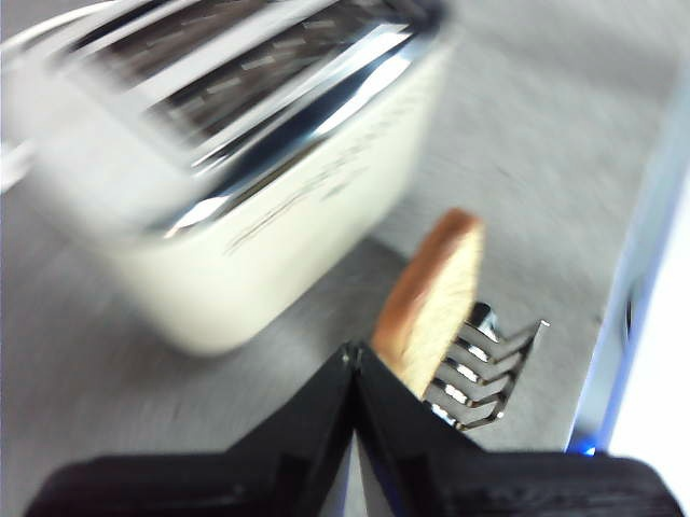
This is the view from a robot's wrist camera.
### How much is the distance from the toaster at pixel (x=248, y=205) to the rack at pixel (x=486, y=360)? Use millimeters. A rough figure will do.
236 millimeters

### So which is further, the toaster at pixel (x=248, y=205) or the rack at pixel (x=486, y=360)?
the rack

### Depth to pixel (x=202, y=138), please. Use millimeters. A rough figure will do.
236 millimeters

